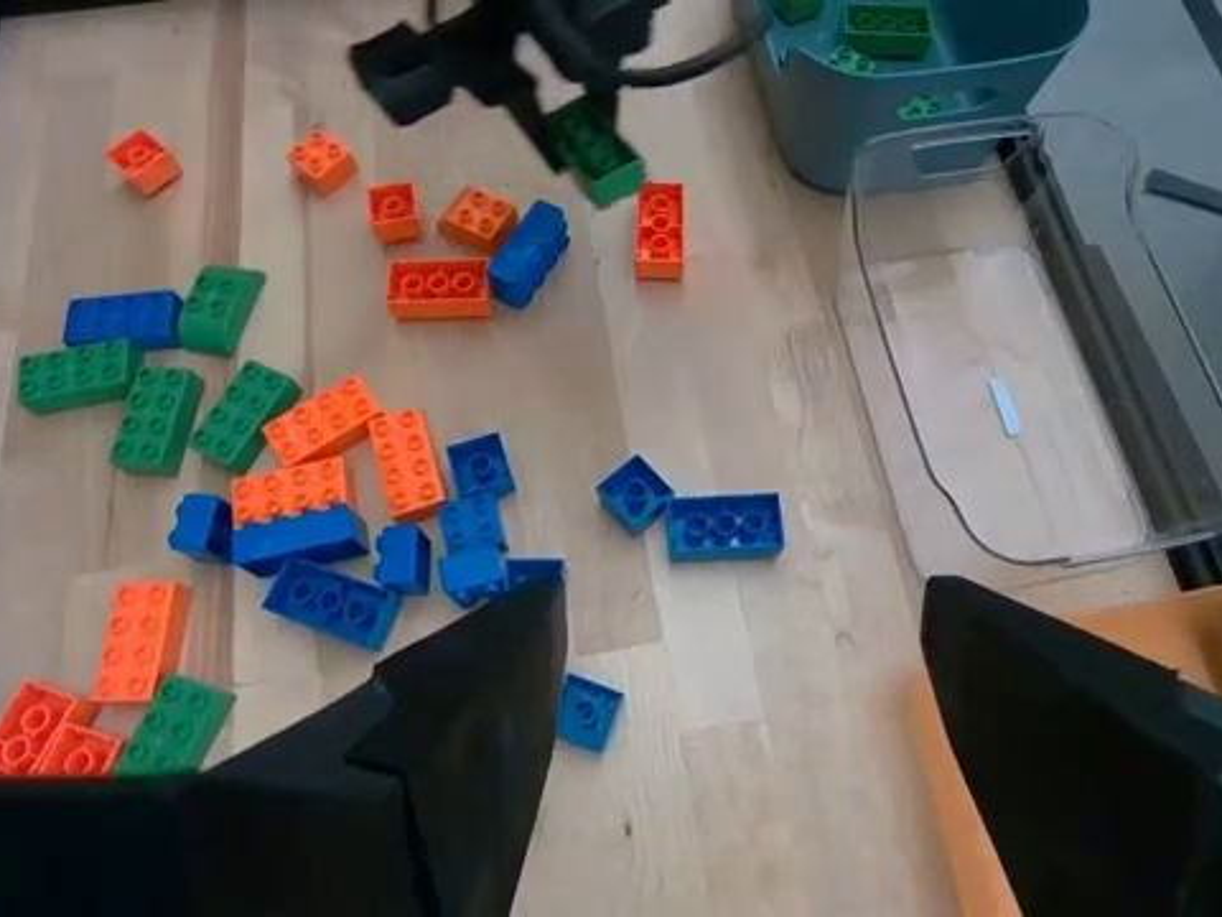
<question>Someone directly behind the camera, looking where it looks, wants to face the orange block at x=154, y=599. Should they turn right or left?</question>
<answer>left</answer>
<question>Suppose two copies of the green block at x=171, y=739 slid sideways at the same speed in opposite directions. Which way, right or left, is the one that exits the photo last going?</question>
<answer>right</answer>
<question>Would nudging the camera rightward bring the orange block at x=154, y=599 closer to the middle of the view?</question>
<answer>no</answer>
